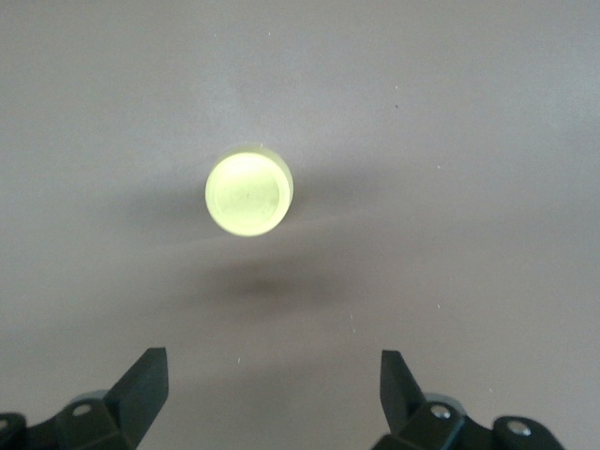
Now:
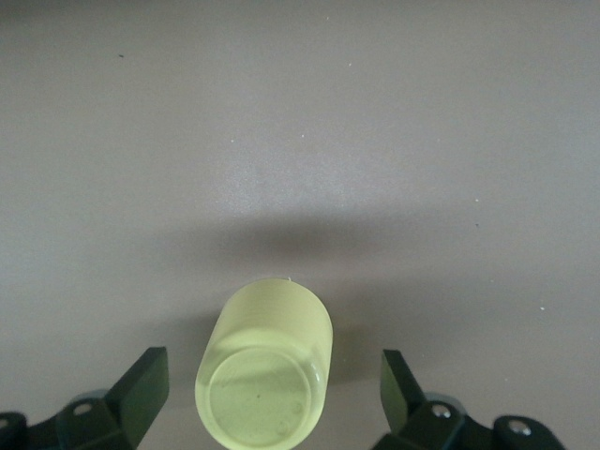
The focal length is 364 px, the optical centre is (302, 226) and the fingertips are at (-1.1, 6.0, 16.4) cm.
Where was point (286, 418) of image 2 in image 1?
[266, 208]
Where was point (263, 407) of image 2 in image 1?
[252, 202]
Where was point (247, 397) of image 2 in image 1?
[241, 196]
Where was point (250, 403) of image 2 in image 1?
[243, 200]
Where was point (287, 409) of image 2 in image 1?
[266, 202]
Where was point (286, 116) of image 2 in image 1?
[256, 16]
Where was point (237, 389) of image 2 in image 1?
[233, 191]
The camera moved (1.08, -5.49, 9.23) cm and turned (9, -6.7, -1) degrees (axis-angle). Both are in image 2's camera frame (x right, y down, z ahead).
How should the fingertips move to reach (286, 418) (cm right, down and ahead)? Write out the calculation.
Match in image 1: (266, 208)
Lens distortion: small
With the camera's turn undone = (266, 208) rotated by (-9, 6.7, 1) degrees = (309, 265)
Shift in y = 265 - 418 = -153 px
Pixels from centre = 265 - 226 = 39 px
Depth = (focal length * move down - pixels from centre * move ahead) / shift = (364 * (-5.49) - 39 * 9.23) / (-153) = (-1998.36 - 359.97) / (-153) = -2358.33 / (-153) = 15.4 cm
Right of the camera = (x - centre x) * depth / focal length = (286 - 302) * 15.4 / 364 = -0.7 cm
Down from the camera = (y - centre y) * depth / focal length = (418 - 226) * 15.4 / 364 = 8.1 cm
Offset = (right, down, depth) - fingertips = (-0.7, 8.1, 15.4) - (-1.1, 6.0, 16.4) = (0.4, 2.1, -1.0) cm
Would closing now pinch that exact spot? no
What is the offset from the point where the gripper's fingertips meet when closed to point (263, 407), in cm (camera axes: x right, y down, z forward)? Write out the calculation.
Match in image 1: (252, 202)
Lens distortion: small
With the camera's turn undone = (252, 202) rotated by (-9, 6.7, 1) degrees = (295, 259)
Shift in y = 259 - 407 = -148 px
Pixels from centre = 259 - 226 = 33 px
Depth = (focal length * move down - pixels from centre * move ahead) / shift = (364 * (-5.49) - 33 * 9.23) / (-148) = (-1998.36 - 304.59) / (-148) = -2302.95 / (-148) = 15.6 cm
Right of the camera = (x - centre x) * depth / focal length = (263 - 302) * 15.6 / 364 = -1.7 cm
Down from the camera = (y - centre y) * depth / focal length = (407 - 226) * 15.6 / 364 = 7.8 cm
Offset = (right, down, depth) - fingertips = (-1.7, 7.8, 15.6) - (-1.1, 6.0, 16.4) = (-0.6, 1.8, -0.8) cm
Would closing now pinch that exact spot? maybe
